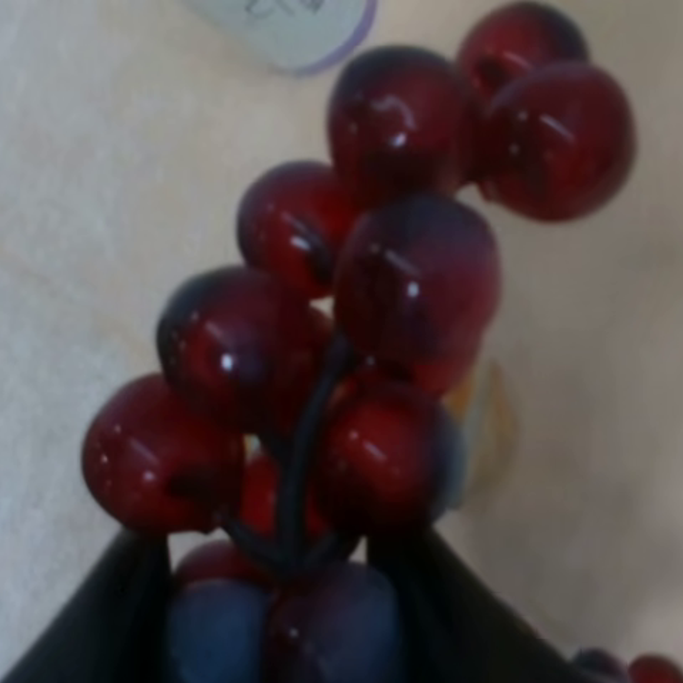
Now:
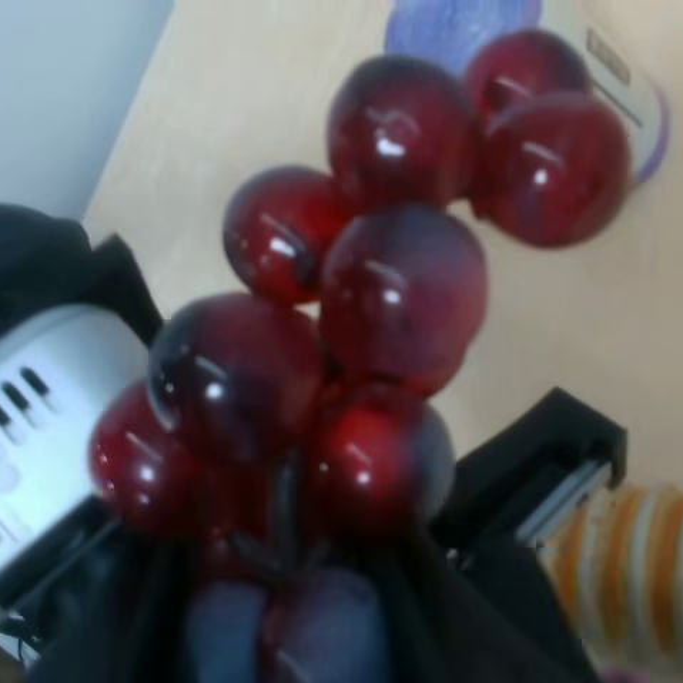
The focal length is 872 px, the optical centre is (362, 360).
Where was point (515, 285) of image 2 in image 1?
[203, 166]
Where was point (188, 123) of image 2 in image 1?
out of view
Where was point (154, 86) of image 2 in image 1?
out of view
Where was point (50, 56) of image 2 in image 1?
out of view
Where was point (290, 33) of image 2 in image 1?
out of view
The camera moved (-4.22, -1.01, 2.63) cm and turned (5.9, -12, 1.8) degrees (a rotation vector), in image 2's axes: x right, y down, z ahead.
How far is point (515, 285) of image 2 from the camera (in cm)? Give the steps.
Match in image 1: (203, 166)
Lens distortion: small
With the camera's turn undone = (203, 166) rotated by (-5.9, 12, -1.8) degrees = (384, 263)
Disparity in x = 384 - 515 = -131 px
Pixels from centre = 384 - 362 = 22 px
Depth = (focal length × move right - pixels from centre × move ahead) / disparity = (872 × (-4.22) - 22 × 2.63) / (-131) = (-3679.84 - 57.86) / (-131) = -3737.7 / (-131) = 28.5 cm
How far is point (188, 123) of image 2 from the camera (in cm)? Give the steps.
Match in image 1: out of view, so can't triangulate
Depth ≈ 37.9 cm
